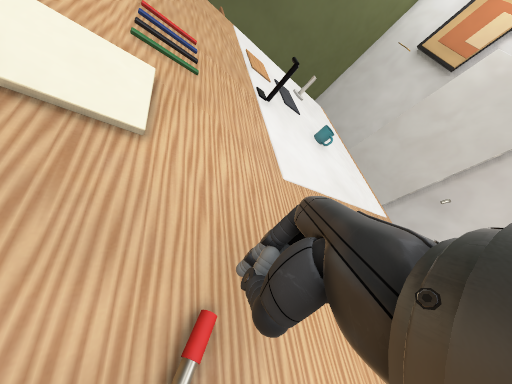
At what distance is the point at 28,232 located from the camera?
0.155m

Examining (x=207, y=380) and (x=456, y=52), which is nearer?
(x=207, y=380)

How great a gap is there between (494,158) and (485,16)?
1.385 m

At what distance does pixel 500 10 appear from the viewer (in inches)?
64.73

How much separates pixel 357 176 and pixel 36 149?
1264 millimetres

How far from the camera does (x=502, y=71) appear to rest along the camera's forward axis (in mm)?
1572

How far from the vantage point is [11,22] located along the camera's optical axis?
220 mm

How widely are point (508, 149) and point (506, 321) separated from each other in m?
2.490

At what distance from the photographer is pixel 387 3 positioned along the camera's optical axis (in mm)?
2203

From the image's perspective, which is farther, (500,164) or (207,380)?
(500,164)

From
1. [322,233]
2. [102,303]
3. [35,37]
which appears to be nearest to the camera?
[322,233]

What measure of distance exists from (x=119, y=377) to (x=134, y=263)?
0.290 ft

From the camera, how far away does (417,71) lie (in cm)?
209.1

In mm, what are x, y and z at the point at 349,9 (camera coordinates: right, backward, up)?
(1123, -2183, 2191)

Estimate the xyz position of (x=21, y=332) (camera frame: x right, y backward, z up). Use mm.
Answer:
(-167, -129, -100)

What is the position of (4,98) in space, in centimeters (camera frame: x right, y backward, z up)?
(-26.3, -19.0, 9.8)

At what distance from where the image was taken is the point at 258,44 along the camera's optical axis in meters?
2.308

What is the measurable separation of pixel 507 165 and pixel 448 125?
1.785ft

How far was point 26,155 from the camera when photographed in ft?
0.587

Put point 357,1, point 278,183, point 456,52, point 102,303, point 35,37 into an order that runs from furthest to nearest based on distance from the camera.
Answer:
point 357,1
point 456,52
point 278,183
point 35,37
point 102,303

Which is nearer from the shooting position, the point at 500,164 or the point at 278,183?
the point at 278,183

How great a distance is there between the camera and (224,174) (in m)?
0.351

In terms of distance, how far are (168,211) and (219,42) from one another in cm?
79.5
